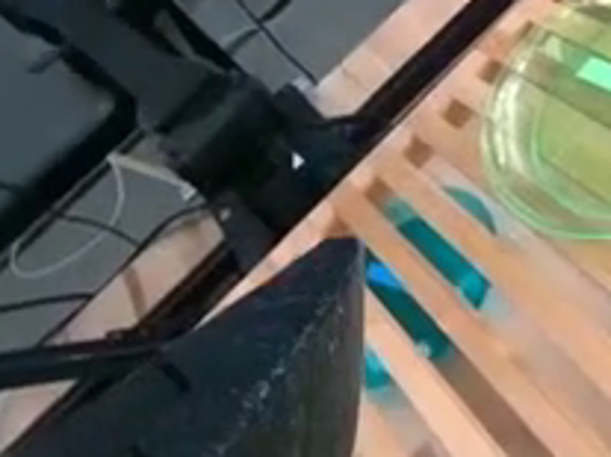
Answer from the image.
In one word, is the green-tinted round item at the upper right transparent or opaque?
Transparent
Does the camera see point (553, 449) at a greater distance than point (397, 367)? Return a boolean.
false
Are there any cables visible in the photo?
Yes, several thin cables are visible.
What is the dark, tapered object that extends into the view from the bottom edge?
It appears to be a finger of the gripper.
